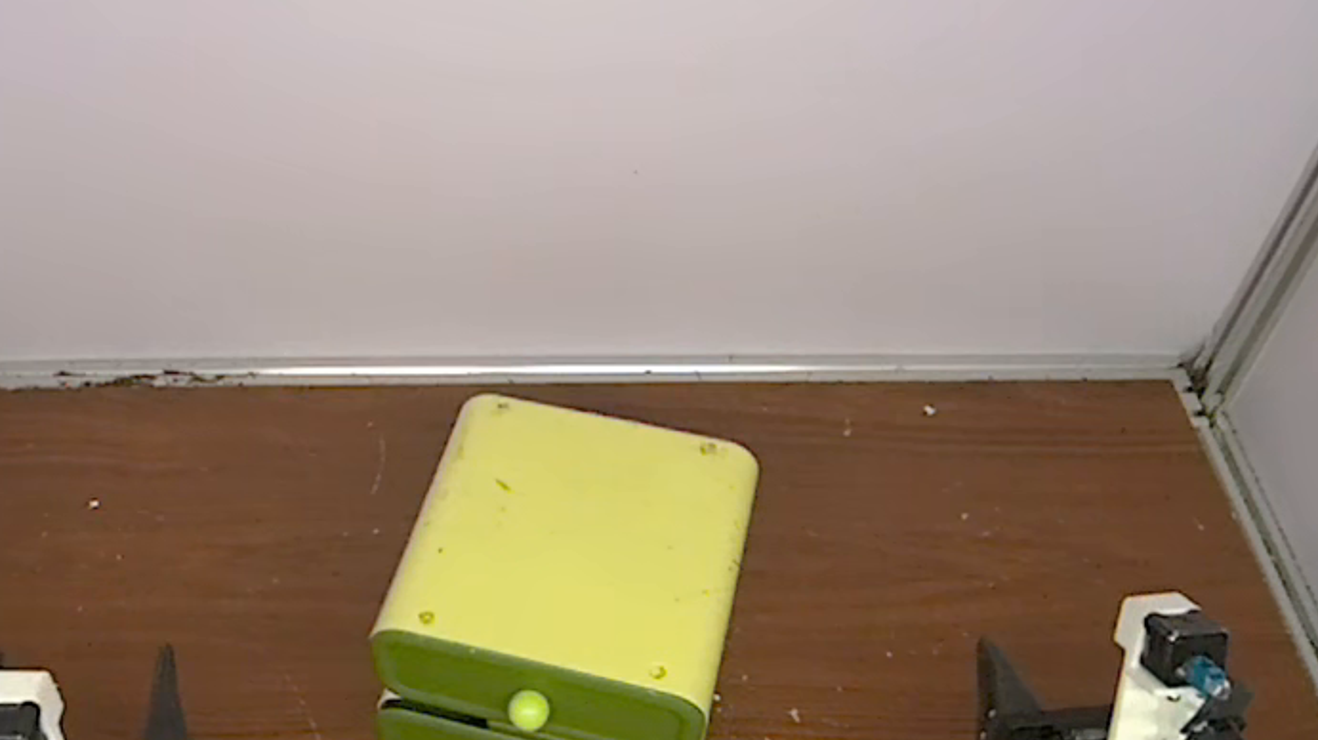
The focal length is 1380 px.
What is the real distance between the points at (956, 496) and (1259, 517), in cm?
27.2
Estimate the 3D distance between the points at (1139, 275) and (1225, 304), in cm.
8.9
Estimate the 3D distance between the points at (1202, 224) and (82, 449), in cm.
96.6
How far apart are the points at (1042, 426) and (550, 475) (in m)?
0.58
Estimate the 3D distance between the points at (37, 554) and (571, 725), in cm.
54.6
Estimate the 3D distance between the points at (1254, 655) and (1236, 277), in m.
0.34
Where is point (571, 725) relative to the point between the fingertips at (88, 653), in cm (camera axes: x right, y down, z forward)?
27.3, 4.3, 1.2
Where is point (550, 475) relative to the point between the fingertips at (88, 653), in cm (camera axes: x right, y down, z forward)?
26.5, -10.1, 9.0
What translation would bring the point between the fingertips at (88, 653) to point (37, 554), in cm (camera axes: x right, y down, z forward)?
-14.3, -4.1, 35.6
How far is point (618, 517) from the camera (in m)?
0.85
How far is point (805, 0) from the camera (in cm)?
97.0
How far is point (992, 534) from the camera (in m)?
1.12
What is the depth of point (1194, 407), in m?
1.23
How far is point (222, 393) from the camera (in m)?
1.25
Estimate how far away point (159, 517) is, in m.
1.14
